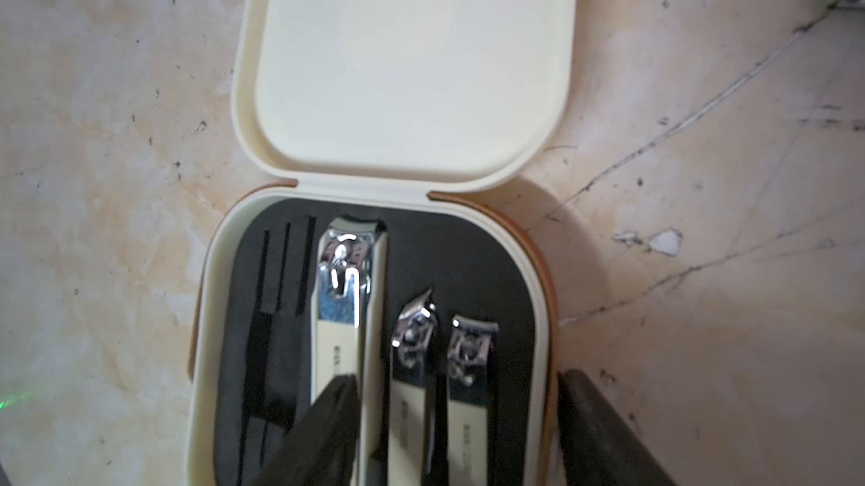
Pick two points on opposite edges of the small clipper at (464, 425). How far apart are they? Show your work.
Real size ~ 1.1 cm
Endpoints: (447, 425), (488, 427)
Apparent size = sqrt((488 - 447)**2 + (427 - 425)**2) = 41 px
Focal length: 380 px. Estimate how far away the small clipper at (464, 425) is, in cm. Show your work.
Depth = focal length * real size / apparent size = 380 * 1.1 / 41 = 10.2 cm
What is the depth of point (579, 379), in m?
0.094
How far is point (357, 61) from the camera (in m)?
0.125
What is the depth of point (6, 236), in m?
0.195
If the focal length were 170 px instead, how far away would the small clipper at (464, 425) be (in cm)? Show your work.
Depth = focal length * real size / apparent size = 170 * 1.1 / 41 = 4.6 cm
